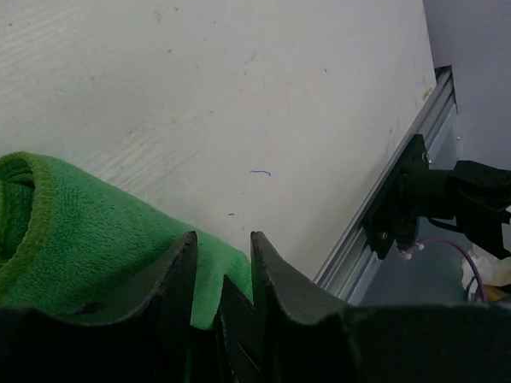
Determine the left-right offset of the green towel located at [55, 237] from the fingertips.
Close to 0.055 m left.
